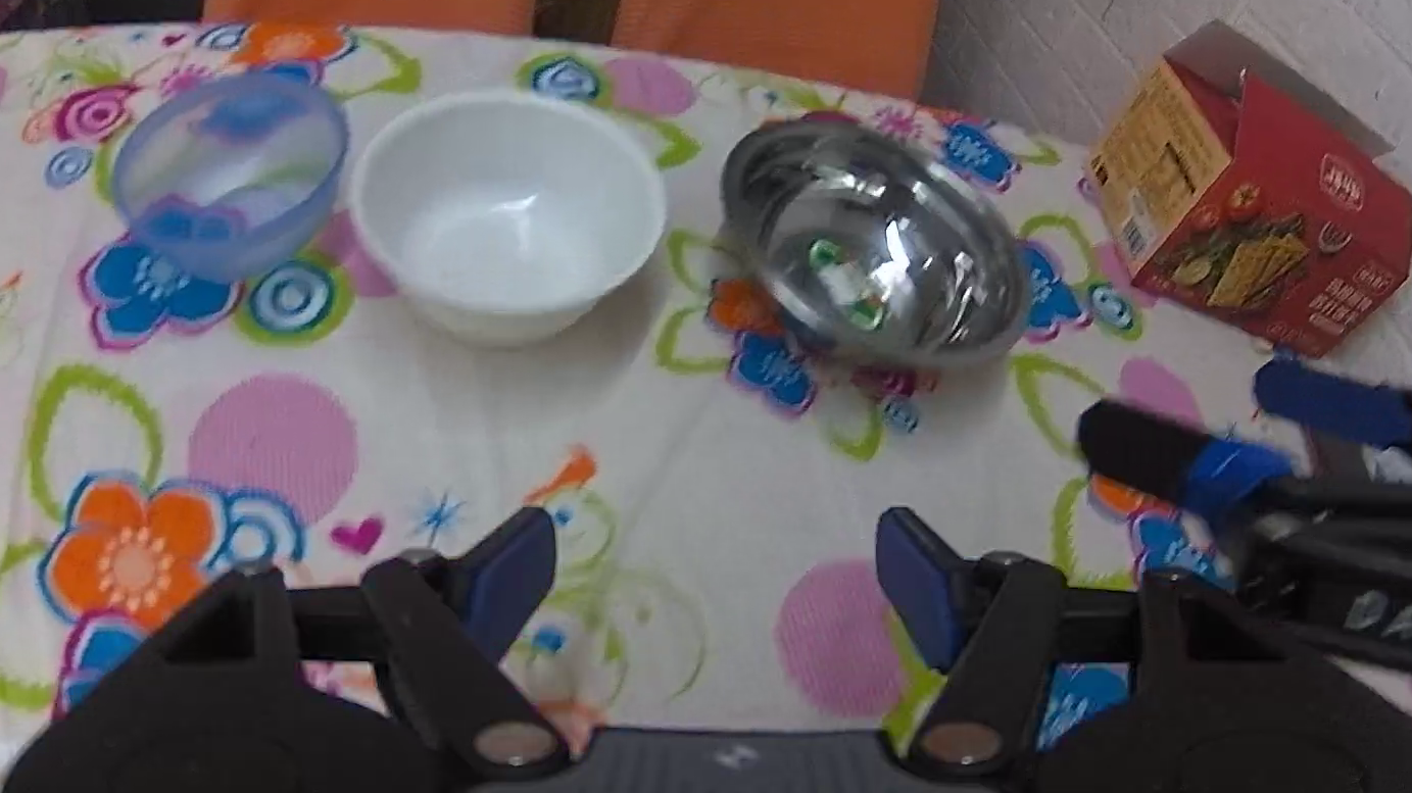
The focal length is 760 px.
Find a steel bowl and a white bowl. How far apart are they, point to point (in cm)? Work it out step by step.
Steel bowl: pixel (873, 246), depth ≈ 35.1 cm
White bowl: pixel (510, 215), depth ≈ 31.1 cm
Gap across the image ≈ 16.0 cm
Depth gap = 35.1 - 31.1 = 4.0 cm
Straight-line distance = √(gap across the image² + depth gap²) = √(16.0² + 4.0²) = 16.5 cm
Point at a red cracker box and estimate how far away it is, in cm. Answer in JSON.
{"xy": [1251, 200], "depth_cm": 37.4}
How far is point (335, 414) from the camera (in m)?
0.23
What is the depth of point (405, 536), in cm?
21.9
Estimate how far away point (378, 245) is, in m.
0.22
